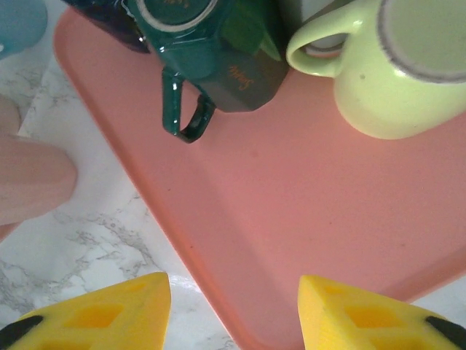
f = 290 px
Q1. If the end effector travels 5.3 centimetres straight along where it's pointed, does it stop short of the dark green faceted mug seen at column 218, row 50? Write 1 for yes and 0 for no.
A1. 1

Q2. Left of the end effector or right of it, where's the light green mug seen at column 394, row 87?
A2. My answer: right.

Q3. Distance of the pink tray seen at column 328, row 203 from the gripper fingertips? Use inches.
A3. Around 6.1 inches to the pink tray seen at column 328, row 203.

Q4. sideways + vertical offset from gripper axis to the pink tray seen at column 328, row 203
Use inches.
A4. The alignment correction needed for the pink tray seen at column 328, row 203 in the gripper's frame is 2.9 inches right and 1.7 inches down.

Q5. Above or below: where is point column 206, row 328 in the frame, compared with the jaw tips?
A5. In the frame, point column 206, row 328 is below the jaw tips.

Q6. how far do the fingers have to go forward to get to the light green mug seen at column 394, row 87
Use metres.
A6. 0.066 metres ahead.

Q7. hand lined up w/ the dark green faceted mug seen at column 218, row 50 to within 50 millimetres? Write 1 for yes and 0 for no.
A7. 0

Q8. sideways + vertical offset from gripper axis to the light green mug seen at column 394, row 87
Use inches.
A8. The alignment correction needed for the light green mug seen at column 394, row 87 in gripper coordinates is 2.9 inches right and 2.2 inches up.

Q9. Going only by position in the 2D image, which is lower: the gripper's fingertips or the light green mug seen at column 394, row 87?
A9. In the 2D image, the gripper's fingertips appear lower than the light green mug seen at column 394, row 87.

